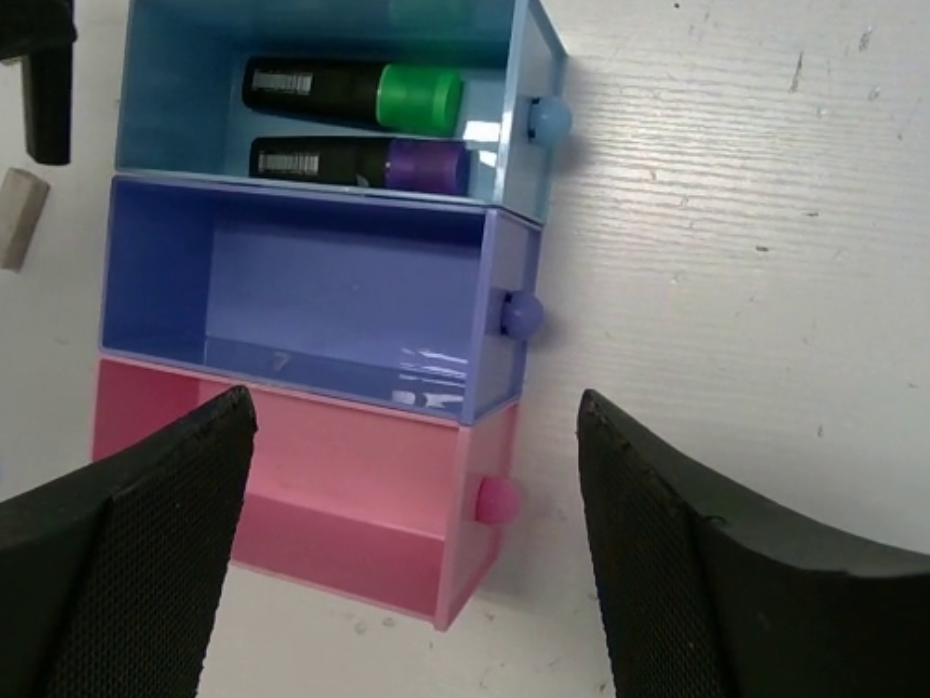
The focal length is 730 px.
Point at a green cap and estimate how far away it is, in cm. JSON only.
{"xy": [417, 99], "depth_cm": 30.6}
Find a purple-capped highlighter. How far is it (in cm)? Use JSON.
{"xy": [404, 164], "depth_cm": 31.0}
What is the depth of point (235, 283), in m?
0.359
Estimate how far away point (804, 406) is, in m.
0.280
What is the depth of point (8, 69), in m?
0.408
